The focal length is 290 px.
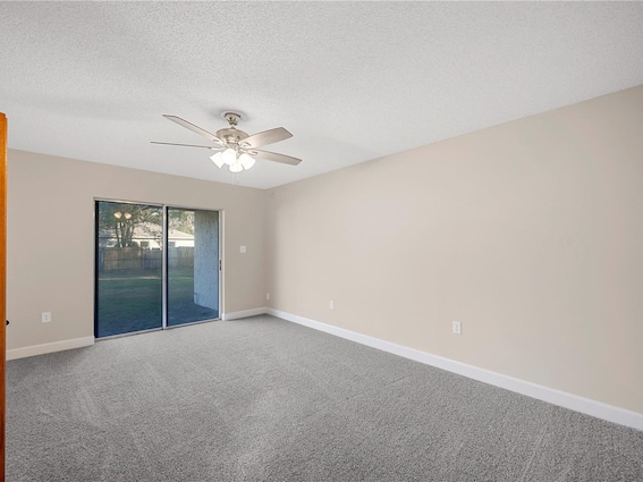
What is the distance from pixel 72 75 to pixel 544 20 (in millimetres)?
2840

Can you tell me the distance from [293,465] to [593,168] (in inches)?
118

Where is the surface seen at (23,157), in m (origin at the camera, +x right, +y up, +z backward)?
(-3.51, 0.99, -3.57)

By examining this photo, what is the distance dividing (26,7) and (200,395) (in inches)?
108

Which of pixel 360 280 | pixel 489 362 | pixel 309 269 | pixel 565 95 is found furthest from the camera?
pixel 309 269

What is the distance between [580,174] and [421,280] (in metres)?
1.71

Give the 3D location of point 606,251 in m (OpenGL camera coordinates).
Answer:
(2.15, -0.08, -2.12)

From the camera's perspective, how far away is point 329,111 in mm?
2472

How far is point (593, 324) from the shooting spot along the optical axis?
2169 mm

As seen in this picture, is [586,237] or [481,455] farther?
[586,237]

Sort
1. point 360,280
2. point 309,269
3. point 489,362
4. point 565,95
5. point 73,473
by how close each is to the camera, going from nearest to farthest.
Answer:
point 73,473
point 565,95
point 489,362
point 360,280
point 309,269

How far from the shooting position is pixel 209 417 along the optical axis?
2.25 m

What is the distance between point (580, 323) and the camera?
223 cm

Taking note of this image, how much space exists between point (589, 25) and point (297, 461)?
2908 mm

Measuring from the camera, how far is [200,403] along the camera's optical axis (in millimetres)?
2459

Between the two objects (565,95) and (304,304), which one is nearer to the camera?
(565,95)

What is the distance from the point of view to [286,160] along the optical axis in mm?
2885

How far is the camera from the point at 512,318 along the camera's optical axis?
260cm

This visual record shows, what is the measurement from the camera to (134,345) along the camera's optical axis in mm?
3932

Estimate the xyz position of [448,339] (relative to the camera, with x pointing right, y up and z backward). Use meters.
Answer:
(1.36, -1.05, -3.06)

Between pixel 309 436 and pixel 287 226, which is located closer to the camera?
pixel 309 436

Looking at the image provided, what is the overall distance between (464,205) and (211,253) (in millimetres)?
4191

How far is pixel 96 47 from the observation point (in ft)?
5.62
